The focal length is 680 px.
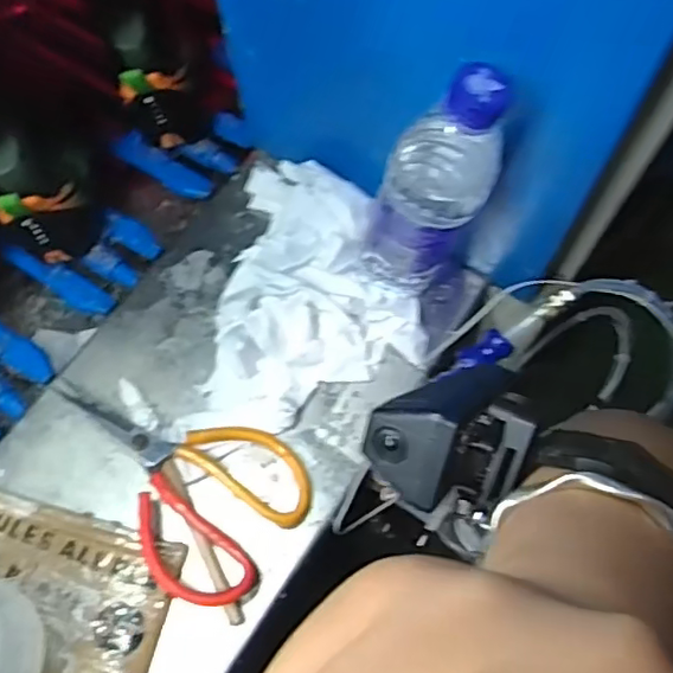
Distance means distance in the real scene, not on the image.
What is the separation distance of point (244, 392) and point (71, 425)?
0.445 ft

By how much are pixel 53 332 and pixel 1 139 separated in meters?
0.231

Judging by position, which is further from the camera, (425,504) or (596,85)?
(596,85)

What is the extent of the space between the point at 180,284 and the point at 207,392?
10.1cm

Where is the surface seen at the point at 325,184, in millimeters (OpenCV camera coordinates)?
(-9, -121, 544)

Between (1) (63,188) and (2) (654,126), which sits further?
(1) (63,188)

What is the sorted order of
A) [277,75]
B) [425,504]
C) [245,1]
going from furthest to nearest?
[277,75]
[245,1]
[425,504]

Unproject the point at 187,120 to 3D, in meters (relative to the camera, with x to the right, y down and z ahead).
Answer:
(-0.136, -0.197, 0.624)

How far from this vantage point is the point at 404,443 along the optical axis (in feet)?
0.699

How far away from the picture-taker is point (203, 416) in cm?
52.0

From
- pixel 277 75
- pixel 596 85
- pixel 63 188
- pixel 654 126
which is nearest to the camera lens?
pixel 596 85

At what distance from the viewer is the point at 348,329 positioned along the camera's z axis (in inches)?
21.20

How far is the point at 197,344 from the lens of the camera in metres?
0.550

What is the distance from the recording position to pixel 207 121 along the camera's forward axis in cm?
66.5

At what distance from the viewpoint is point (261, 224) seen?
1.928 feet

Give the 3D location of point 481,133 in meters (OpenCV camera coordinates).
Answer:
(0.078, -0.109, 0.367)

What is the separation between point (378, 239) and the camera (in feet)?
1.551

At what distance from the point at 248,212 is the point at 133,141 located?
0.173 metres

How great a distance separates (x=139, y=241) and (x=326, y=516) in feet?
1.027

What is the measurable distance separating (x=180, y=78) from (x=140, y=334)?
0.765 ft

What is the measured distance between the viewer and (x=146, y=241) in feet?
2.095

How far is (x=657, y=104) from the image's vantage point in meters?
0.380

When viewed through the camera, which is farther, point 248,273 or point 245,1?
point 248,273
